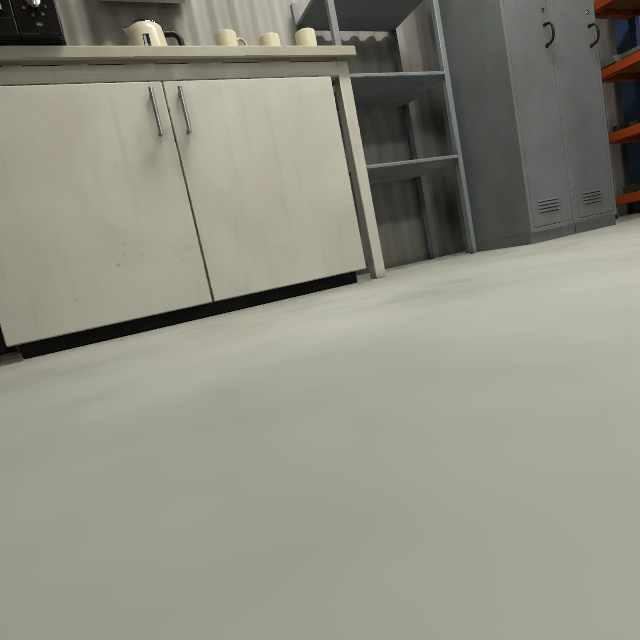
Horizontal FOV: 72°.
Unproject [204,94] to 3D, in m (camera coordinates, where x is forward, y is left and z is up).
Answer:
(1.473, 0.390, 0.762)

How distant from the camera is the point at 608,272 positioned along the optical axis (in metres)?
0.716

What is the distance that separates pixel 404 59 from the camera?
2493 mm

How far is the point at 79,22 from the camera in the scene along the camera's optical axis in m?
1.868

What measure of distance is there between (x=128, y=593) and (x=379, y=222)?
245.2 centimetres

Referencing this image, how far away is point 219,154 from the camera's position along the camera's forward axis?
150.0 cm

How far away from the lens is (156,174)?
4.674 ft

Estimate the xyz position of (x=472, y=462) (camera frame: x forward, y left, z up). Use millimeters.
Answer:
(213, -74, -70)

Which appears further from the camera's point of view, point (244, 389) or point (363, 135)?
point (363, 135)

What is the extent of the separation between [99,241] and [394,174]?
149.4cm

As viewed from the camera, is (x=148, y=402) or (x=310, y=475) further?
(x=148, y=402)

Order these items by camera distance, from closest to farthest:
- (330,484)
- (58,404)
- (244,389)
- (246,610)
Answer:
(246,610) → (330,484) → (244,389) → (58,404)

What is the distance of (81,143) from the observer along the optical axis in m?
1.338

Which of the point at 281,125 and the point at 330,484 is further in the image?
the point at 281,125

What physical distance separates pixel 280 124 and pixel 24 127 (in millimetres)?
797

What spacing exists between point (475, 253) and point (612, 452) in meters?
2.149

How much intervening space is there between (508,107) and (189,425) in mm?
2111

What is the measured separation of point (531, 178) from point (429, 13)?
1.043 meters

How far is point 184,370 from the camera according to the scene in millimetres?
615

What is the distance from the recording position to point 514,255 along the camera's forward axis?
59.91 inches

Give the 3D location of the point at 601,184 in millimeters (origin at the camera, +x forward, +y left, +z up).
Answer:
(2149, -1389, 668)

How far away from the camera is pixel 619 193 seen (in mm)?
3273

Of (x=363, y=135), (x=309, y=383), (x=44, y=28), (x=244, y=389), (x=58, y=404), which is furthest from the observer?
(x=363, y=135)
